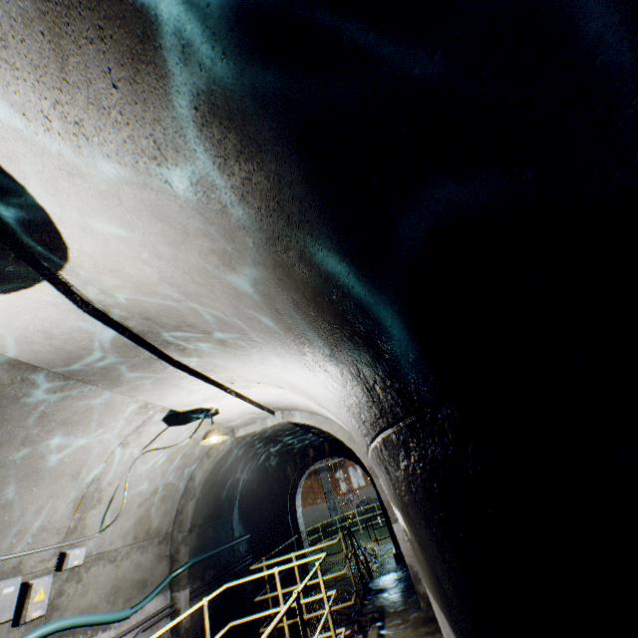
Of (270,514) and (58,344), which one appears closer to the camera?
(58,344)

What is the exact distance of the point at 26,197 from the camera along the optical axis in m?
1.63

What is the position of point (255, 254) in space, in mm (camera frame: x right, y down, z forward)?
(-276, -280, 1392)

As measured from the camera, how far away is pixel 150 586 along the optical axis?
5531 millimetres

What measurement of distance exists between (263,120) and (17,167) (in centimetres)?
132

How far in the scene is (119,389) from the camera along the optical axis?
3693 mm

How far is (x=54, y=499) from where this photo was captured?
4.07 meters

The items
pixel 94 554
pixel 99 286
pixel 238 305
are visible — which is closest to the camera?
pixel 238 305

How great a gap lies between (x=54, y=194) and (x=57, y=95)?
57 centimetres

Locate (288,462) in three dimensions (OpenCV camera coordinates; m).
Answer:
(-1.22, 5.72, 12.75)

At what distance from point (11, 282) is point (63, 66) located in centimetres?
152

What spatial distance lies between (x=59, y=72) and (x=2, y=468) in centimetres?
416

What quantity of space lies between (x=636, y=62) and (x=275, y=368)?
2.93 metres

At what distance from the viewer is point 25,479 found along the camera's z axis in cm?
368

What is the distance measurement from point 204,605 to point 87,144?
6.00m

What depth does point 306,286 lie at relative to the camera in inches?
50.9

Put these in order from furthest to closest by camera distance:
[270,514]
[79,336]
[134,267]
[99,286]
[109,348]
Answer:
[270,514] > [109,348] > [79,336] > [99,286] > [134,267]

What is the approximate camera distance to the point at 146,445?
516 centimetres

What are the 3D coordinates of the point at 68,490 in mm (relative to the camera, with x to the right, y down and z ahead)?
(-3316, 2274, 4219)

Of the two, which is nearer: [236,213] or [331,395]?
[236,213]

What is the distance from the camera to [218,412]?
217 inches

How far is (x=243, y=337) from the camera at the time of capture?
259 cm

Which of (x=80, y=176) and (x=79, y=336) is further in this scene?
(x=79, y=336)
